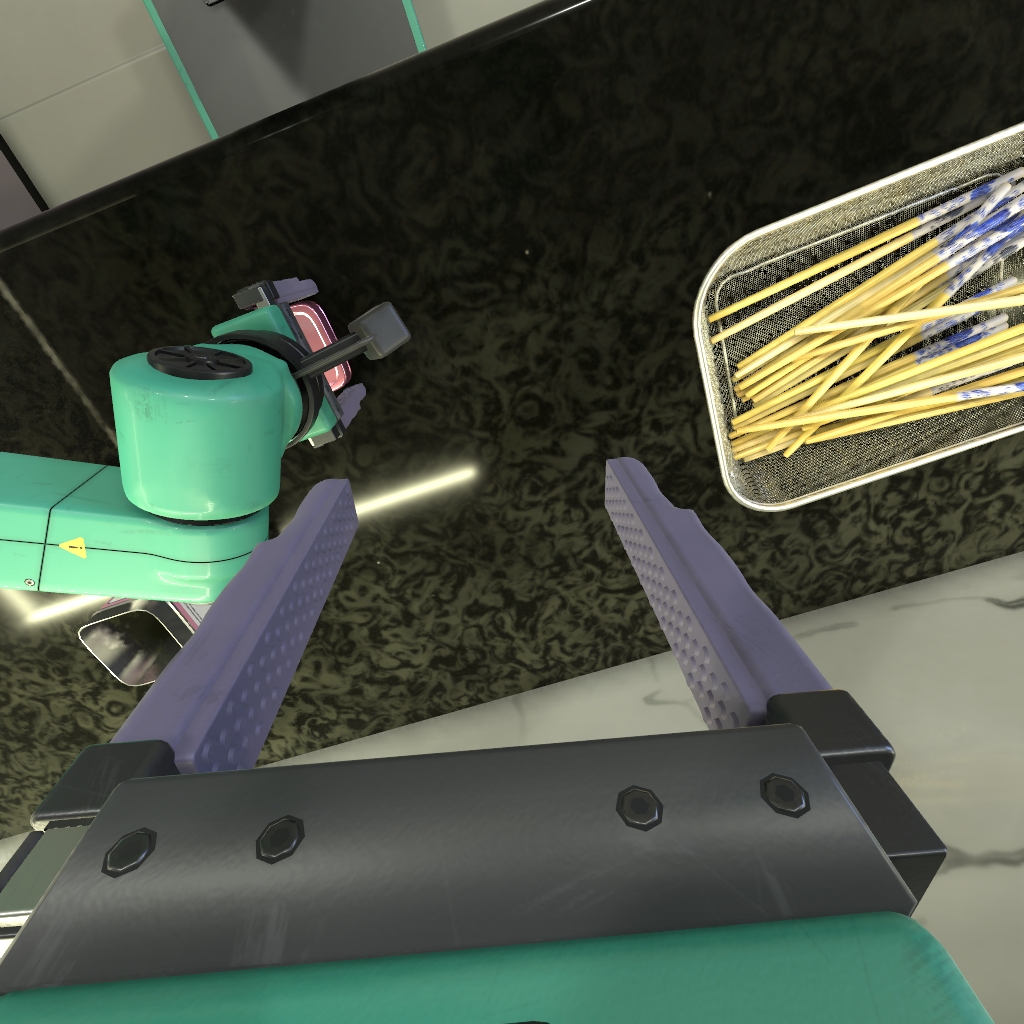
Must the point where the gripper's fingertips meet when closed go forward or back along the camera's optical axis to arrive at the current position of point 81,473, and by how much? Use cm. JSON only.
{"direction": "forward", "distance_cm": 9.0}

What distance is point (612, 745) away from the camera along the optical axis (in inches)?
2.37

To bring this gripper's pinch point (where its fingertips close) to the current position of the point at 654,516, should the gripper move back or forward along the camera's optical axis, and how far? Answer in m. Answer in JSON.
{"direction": "back", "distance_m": 0.040}

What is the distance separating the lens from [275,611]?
0.344 feet

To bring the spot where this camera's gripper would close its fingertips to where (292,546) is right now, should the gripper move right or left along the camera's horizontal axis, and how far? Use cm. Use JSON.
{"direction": "left", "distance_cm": 4.3}

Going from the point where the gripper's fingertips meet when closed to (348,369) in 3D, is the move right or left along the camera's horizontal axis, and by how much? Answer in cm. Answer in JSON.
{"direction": "left", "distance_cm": 13.8}

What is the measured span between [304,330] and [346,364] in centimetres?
4.3

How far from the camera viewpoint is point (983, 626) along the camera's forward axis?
0.547 meters

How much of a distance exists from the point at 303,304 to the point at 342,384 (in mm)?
70

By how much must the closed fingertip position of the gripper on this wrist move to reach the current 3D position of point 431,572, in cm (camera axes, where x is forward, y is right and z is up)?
(41.3, -8.0, -7.4)

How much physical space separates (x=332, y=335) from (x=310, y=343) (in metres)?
0.020

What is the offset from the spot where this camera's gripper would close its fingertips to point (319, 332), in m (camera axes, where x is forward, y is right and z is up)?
(0.273, -0.154, 0.146)

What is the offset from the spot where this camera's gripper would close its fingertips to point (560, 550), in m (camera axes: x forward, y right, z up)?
(0.409, 0.064, -0.049)

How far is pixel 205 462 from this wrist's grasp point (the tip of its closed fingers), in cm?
13.3

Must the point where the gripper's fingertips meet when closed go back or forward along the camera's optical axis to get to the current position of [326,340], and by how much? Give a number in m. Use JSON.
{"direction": "forward", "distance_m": 0.276}

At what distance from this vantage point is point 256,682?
0.095 m

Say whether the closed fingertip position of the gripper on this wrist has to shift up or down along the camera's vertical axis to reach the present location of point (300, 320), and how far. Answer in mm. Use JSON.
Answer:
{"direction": "up", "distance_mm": 155}

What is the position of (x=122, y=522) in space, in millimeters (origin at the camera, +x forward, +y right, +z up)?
(236, -178, -5)

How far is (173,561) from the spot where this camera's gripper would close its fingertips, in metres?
0.172

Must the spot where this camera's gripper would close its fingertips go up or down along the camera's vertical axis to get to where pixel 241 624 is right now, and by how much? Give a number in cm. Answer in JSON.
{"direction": "down", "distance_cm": 2.8}
